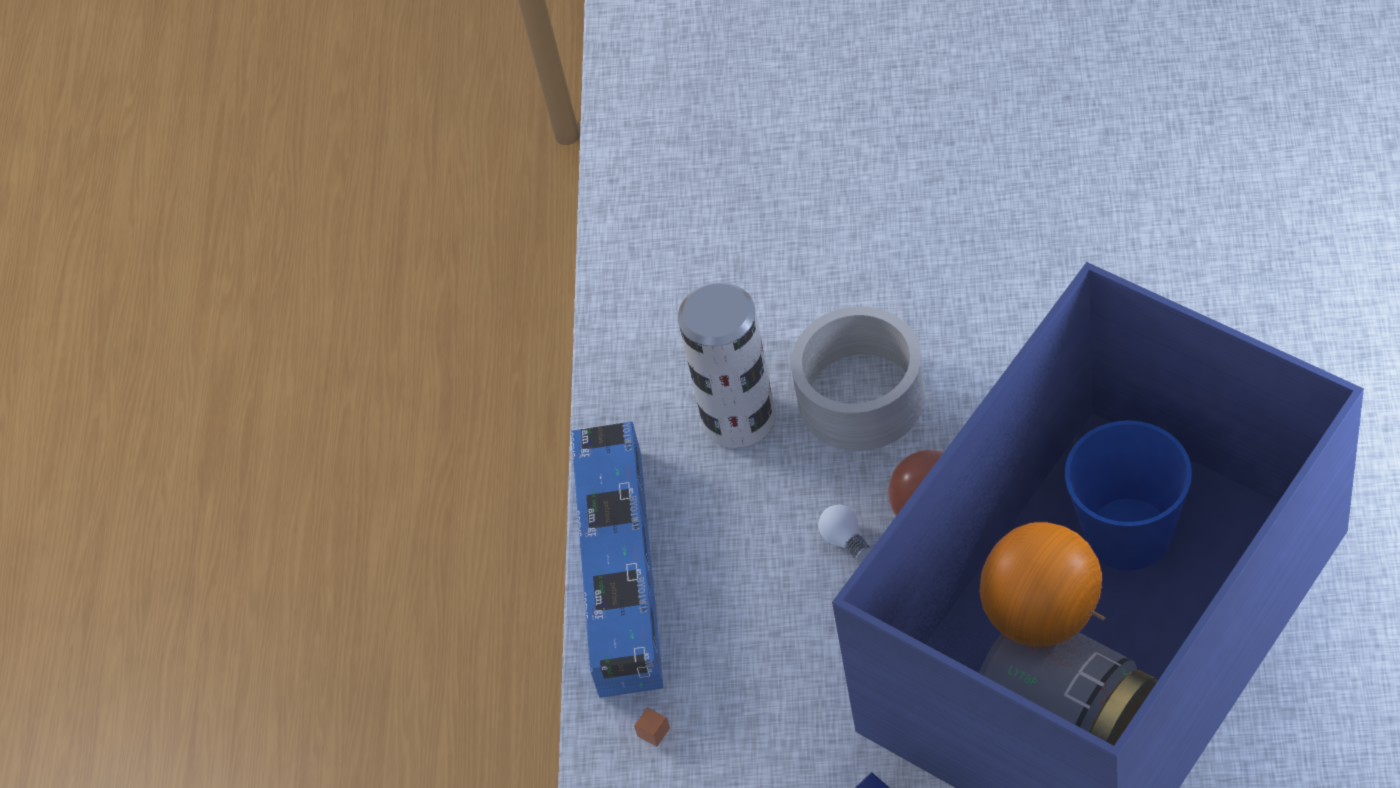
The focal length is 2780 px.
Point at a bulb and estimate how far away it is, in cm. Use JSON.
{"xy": [843, 530], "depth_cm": 189.8}
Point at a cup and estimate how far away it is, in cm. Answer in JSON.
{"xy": [1128, 491], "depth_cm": 189.6}
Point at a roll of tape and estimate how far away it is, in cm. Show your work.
Position in the image: (847, 341)
Endpoints: (848, 307), (868, 449)
Size in the image = sqrt((868 - 848)**2 + (449 - 307)**2) = 143 px
True size ~ 10.3 cm
Depth = focal length * true size / size in the image = 2780 * 10.3 / 143 = 200.2 cm
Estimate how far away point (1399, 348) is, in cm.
195.1
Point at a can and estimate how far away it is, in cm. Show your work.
Position in the image: (727, 364)
Endpoints: (690, 373), (764, 357)
Size in the image = sqrt((764 - 690)**2 + (373 - 357)**2) = 76 px
True size ~ 5.1 cm
Depth = focal length * true size / size in the image = 2780 * 5.1 / 76 = 186.6 cm
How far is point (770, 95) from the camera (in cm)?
215.9
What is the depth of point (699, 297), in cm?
188.8
